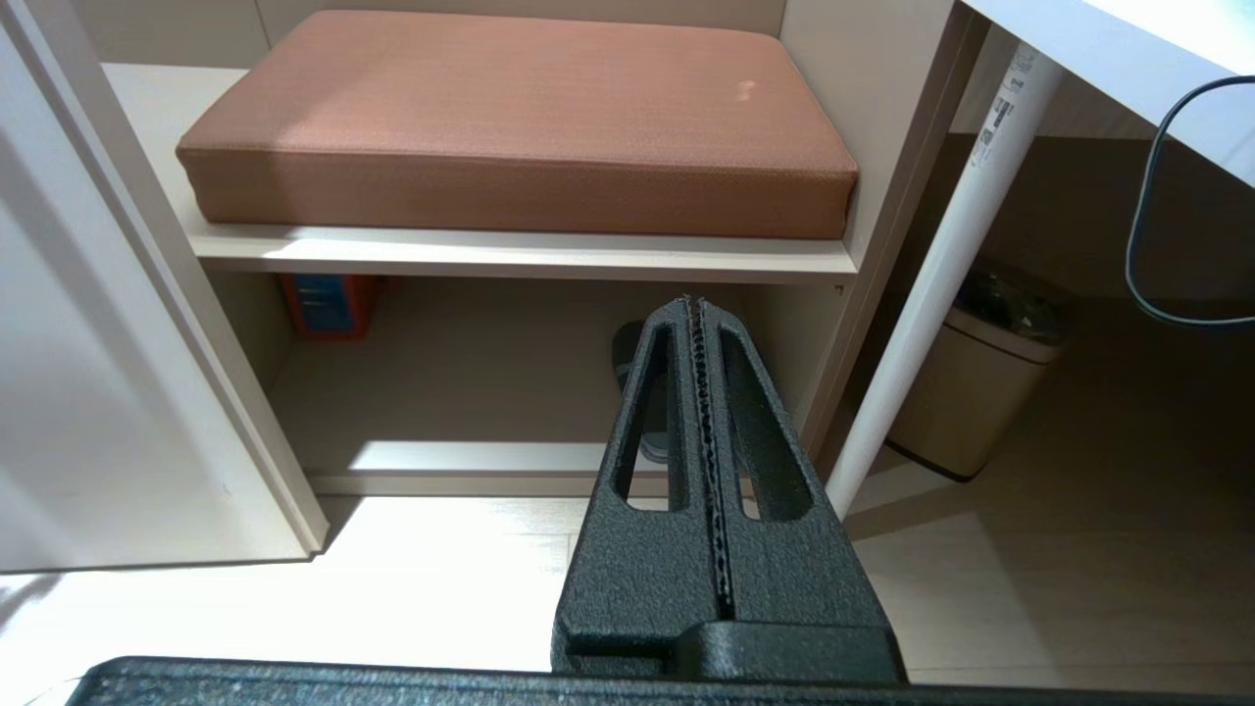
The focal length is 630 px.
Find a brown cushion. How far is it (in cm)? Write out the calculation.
Location: (412, 119)
Opposite edges: (205, 113), (834, 131)
Span in the image = sqrt((834 - 205)**2 + (131 - 113)**2) = 629 px
Actual span ~ 66.2 cm
Distance = focal length * actual span / span in the image = 630 * 66.2 / 629 = 66.3 cm
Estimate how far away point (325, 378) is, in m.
0.990
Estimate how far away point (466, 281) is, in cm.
116.3
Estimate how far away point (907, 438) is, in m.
1.005
